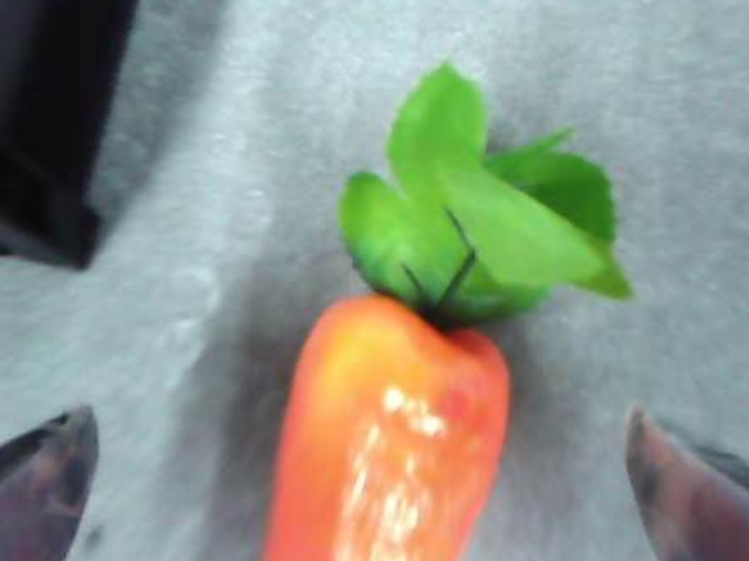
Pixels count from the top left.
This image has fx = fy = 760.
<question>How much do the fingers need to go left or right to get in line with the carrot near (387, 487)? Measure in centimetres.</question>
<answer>right: 0.4 cm</answer>
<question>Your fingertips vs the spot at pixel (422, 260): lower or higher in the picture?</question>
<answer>lower</answer>
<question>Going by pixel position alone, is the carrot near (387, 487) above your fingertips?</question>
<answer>no</answer>
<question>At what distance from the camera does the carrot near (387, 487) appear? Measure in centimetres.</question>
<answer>12.9 cm</answer>
